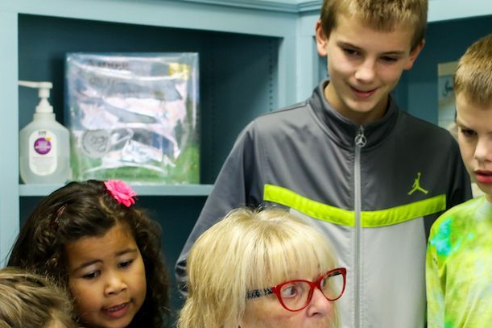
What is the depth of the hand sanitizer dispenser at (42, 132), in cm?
250.6
